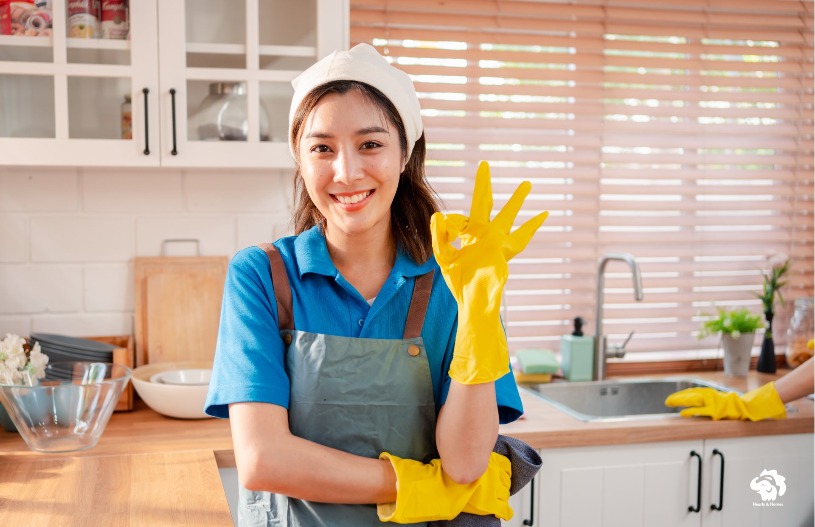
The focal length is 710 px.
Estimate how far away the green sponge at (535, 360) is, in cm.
227.9
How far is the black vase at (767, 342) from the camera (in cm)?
248.6
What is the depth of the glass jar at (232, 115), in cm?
185.2
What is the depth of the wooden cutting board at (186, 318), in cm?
207.2
